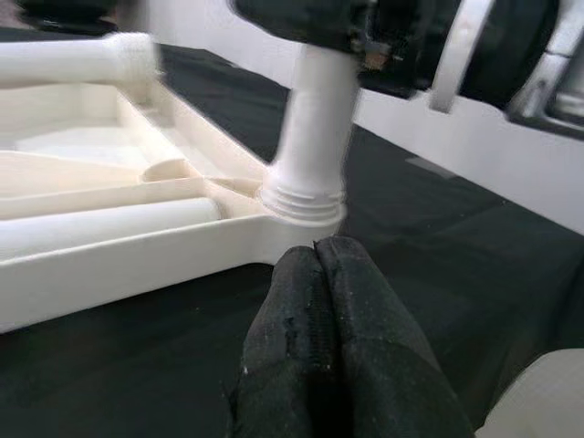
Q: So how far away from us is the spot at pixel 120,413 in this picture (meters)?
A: 0.165 m
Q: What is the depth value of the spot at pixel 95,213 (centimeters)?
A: 19.5 cm
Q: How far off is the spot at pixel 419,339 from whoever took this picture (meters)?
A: 0.064 m
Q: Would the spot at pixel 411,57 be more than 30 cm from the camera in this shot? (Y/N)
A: N
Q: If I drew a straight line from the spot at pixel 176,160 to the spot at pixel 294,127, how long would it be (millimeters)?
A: 84 mm
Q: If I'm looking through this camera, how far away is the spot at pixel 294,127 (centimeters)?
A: 23.4 cm
